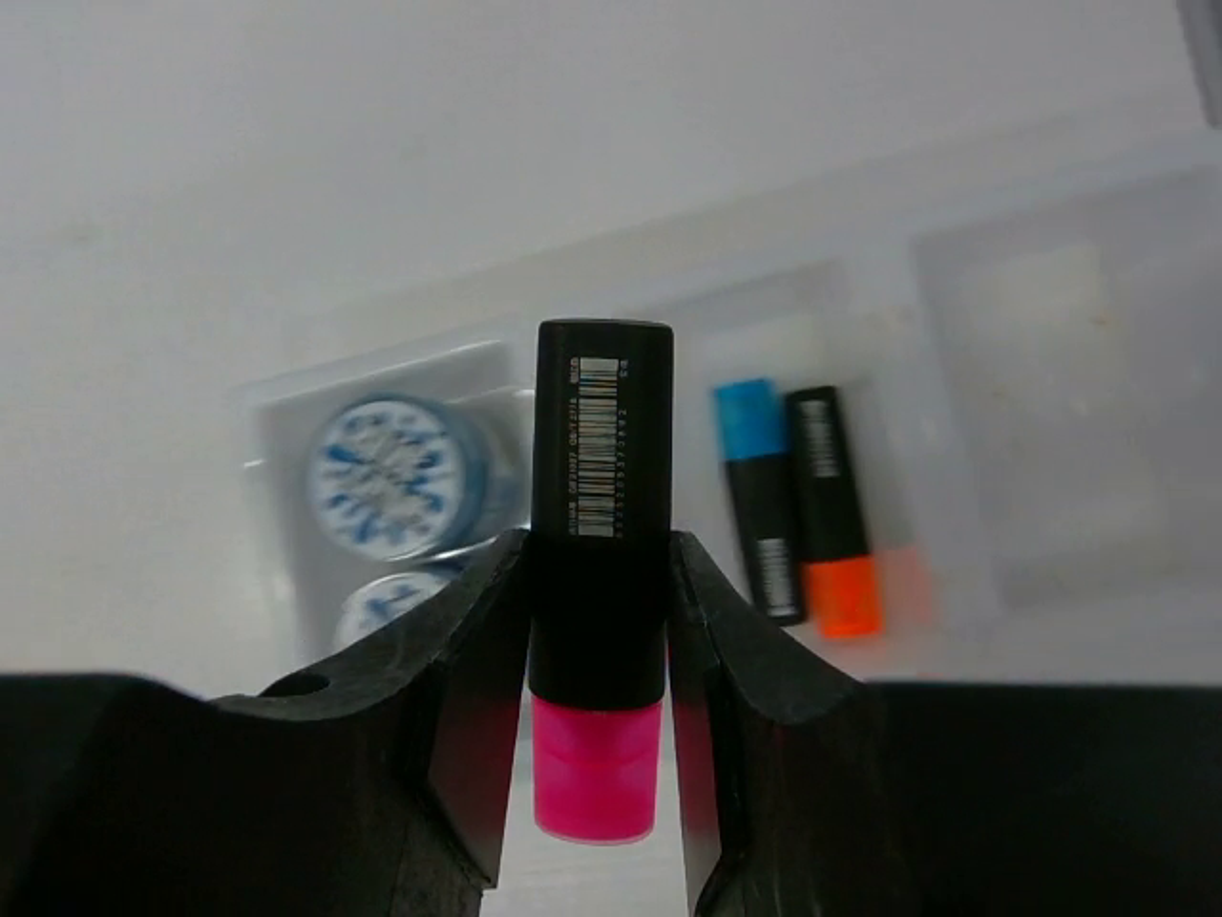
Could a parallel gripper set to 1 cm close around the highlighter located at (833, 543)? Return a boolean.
false
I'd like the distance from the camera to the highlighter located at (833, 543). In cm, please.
30.9 cm
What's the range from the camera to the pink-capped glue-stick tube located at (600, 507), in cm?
13.1 cm
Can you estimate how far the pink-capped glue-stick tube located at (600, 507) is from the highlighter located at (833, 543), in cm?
20.1 cm
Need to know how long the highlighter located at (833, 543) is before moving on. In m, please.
0.104 m
